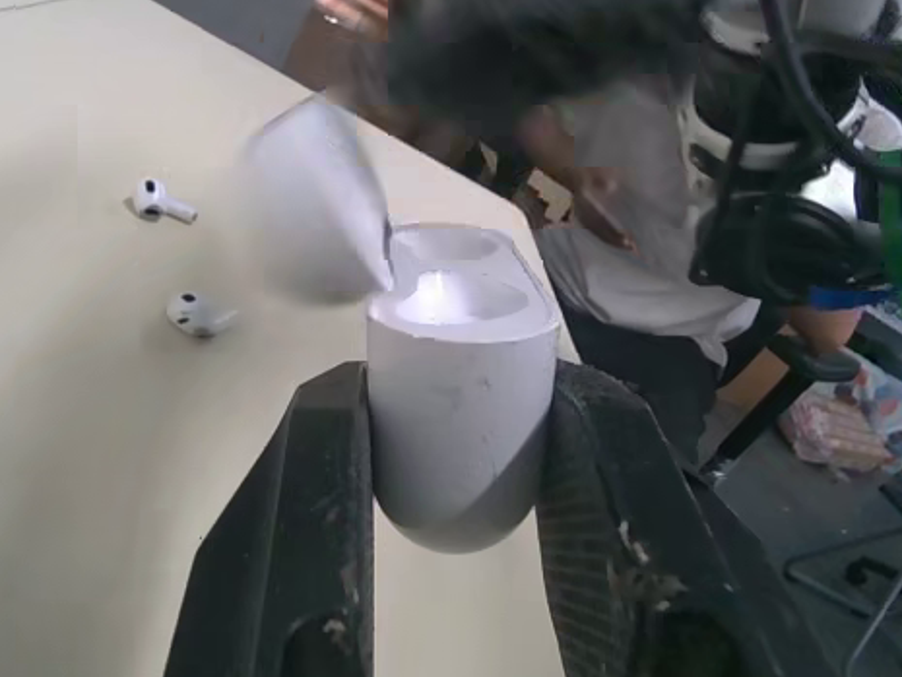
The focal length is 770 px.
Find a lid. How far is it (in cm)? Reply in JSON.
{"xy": [315, 206], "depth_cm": 7.9}
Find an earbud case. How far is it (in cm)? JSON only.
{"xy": [456, 419], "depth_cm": 7.8}
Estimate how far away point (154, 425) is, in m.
0.237
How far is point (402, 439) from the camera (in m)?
0.082
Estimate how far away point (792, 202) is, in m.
0.310
